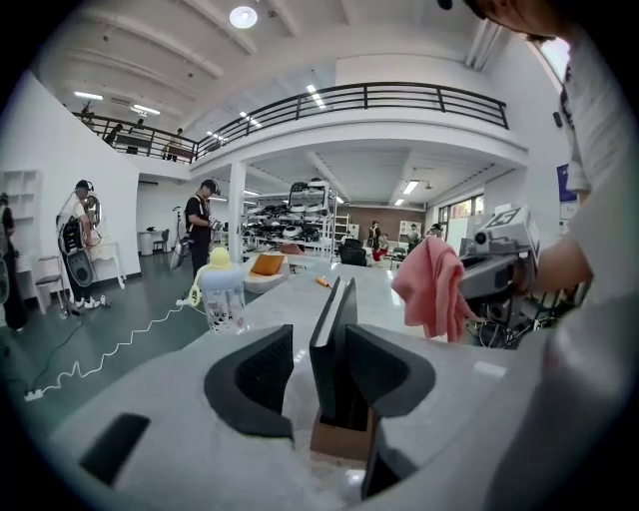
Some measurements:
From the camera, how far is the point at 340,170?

About 3.86 meters.

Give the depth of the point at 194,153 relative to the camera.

About 3.57 meters.

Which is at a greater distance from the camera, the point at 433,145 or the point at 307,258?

The point at 307,258.

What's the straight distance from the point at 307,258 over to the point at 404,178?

About 3.33 meters.

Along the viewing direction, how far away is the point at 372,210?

About 5.36 meters.

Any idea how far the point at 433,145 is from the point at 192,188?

About 7.06 meters.

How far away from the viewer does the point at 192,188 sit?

About 4.39 meters.

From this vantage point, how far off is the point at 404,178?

About 3.48 meters.

